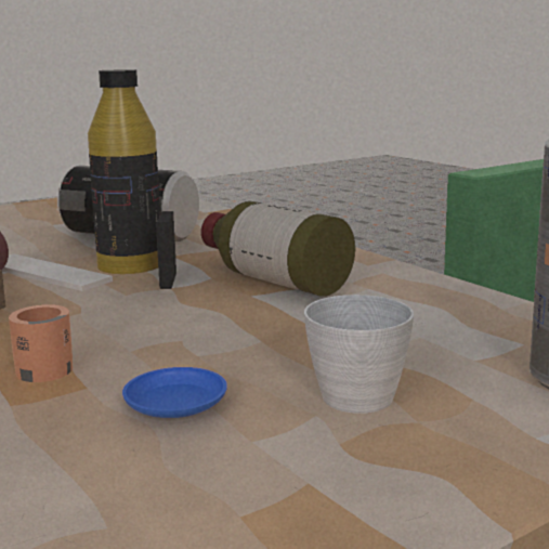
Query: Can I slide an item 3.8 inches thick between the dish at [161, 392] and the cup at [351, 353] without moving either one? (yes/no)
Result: No
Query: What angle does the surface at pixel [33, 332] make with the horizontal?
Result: 90°
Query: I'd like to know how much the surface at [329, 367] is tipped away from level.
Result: 78°
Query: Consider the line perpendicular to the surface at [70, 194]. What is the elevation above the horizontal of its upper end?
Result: 20°
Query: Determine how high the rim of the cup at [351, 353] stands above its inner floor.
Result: 1.8 inches
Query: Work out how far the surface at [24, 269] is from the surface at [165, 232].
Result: 5.4 inches
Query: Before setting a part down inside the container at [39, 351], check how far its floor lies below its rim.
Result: 1.3 inches
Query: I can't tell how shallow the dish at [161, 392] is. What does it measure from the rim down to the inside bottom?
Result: 0.3 inches
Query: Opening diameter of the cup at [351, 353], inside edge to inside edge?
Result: 2.1 inches
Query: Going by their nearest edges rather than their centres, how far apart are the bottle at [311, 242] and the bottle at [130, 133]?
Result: 1.4 inches
